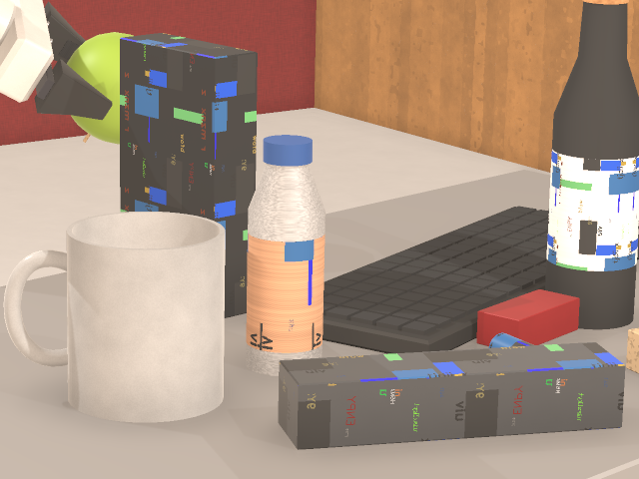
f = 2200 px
Question: What's the distance from my viewpoint to the mug at column 136, row 315?
Answer: Roughly 1.24m.

Question: How much greater is the camera distance to pixel column 90, row 19 than to the keyboard at column 438, row 285?
Answer: Roughly 3.65m.

Question: Which is further into the scene, the box at column 449, row 394 or pixel column 237, row 72?
Answer: Pixel column 237, row 72.

Question: Find the distance between pixel column 448, row 299 and the camera.
Answer: Roughly 1.46m.

Question: What's the camera's distance to pixel column 370, row 322?
Answer: Roughly 1.41m.

Question: What's the depth of pixel column 472, row 125 in this frame?
Answer: Roughly 5.10m.

Question: From this vantage point, how far off is pixel column 155, row 47?
Answer: Roughly 1.46m.

